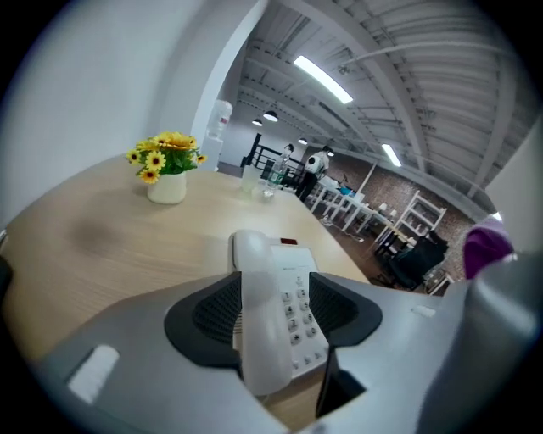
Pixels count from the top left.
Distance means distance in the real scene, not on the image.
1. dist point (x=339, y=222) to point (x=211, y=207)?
3.80 m
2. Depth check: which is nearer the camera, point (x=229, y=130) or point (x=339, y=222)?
Point (x=339, y=222)
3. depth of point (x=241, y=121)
4.74 m
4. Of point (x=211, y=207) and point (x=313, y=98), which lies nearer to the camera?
Point (x=211, y=207)
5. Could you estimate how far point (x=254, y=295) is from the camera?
0.13 m
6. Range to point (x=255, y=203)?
0.50 m
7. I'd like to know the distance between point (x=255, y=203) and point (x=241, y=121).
5.91 m
